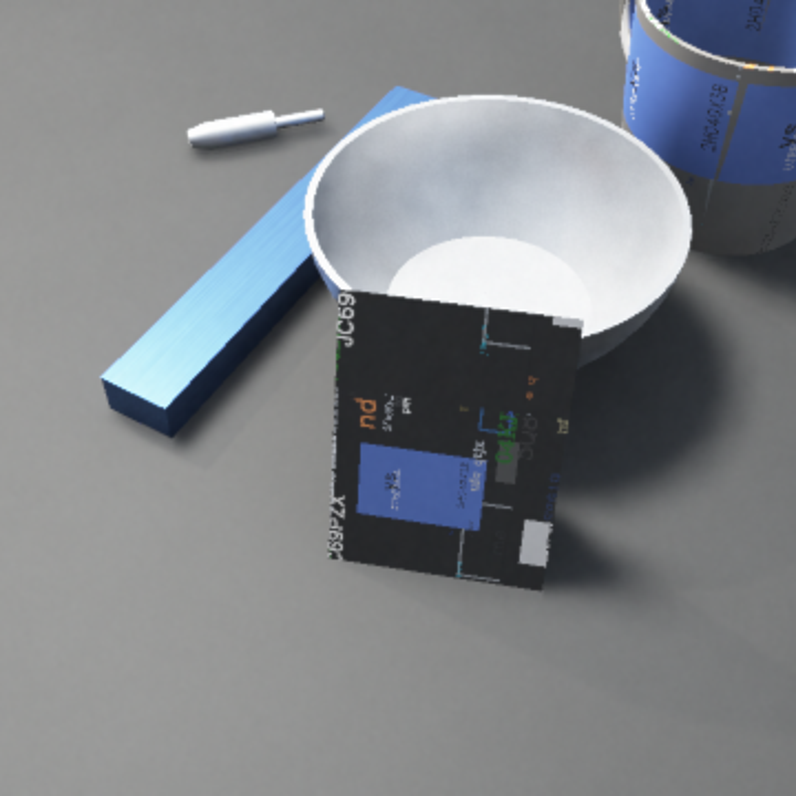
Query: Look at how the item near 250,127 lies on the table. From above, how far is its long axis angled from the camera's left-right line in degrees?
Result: 17°.
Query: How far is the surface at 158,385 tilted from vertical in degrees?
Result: 90°.
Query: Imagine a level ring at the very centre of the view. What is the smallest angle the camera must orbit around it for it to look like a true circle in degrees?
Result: 41°.
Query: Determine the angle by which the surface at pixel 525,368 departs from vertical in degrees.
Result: 20°.
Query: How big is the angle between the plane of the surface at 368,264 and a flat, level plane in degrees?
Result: 52°.
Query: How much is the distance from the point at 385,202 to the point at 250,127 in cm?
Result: 7.6 cm.
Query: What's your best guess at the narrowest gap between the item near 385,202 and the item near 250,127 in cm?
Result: 6.6 cm.
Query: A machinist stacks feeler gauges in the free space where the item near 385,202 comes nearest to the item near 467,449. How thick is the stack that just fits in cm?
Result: 1.2 cm.
